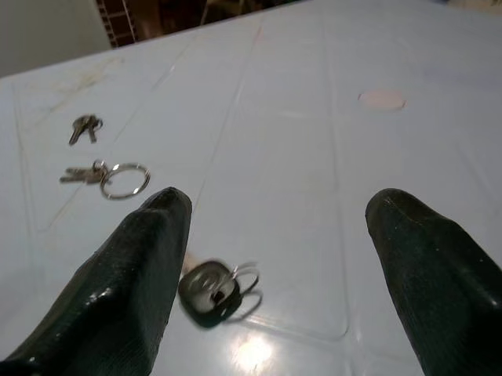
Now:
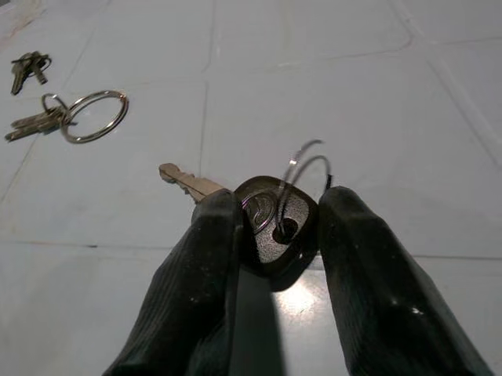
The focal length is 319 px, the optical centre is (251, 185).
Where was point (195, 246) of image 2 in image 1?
on the gripper
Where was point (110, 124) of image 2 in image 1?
[135, 191]
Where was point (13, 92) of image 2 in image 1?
[70, 143]
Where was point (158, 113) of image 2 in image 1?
hidden
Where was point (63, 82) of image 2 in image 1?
[108, 145]
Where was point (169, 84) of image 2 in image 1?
[180, 171]
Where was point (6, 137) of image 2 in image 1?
[60, 179]
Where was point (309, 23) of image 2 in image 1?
[283, 154]
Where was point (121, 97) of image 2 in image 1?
[146, 174]
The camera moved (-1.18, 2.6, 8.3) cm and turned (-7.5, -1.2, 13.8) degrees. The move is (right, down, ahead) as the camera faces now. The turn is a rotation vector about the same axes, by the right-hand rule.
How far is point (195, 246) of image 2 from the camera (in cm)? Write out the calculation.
In image 1: it moves with the camera, so can't triangulate
Depth by eye ≈ 7.0 cm
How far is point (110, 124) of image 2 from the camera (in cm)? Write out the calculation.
In image 1: (135, 191)
Lens distortion: small
With the camera's turn undone = (135, 191) rotated by (7.5, 1.2, -13.8) degrees = (142, 176)
Disparity in y = 176 - 124 = 52 px
Pixels from centre = 176 - 185 = -9 px
Depth = (focal length · move down - pixels from centre · move ahead) / disparity = (319 · 2.6 - (-9) · 8.3) / 52 = (829.4 - (-74.7)) / 52 = 904.1 / 52 = 17.4 cm
